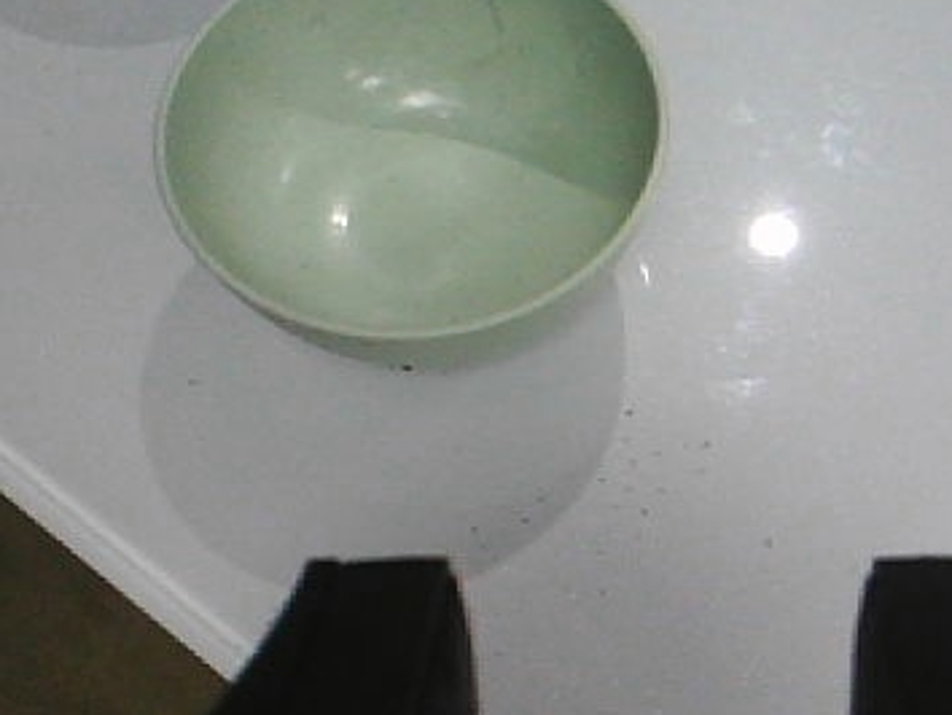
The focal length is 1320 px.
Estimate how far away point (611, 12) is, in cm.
36.3
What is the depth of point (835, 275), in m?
0.40
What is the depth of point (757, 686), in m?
0.34
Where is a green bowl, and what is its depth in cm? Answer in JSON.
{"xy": [410, 133], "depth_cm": 40.6}
